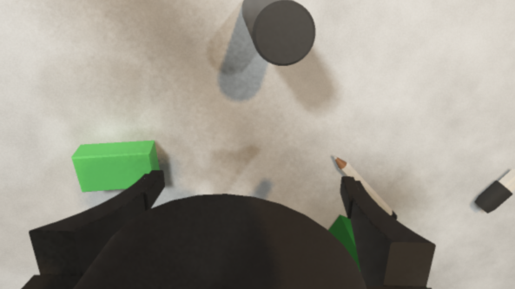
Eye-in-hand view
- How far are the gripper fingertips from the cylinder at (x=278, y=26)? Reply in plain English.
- My estimate: 6.2 cm.
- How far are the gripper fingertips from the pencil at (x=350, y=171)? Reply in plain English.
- Looks like 13.6 cm.
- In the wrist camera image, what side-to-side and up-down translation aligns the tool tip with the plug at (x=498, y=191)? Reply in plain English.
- Slide 18.9 cm to the right and 7.6 cm down.
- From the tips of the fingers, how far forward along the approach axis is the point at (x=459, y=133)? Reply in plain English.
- 13.0 cm or so.
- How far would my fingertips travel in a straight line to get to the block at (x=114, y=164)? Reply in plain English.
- That's about 12.1 cm.
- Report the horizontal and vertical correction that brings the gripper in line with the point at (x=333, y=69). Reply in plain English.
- Slide 4.5 cm to the right and 2.6 cm up.
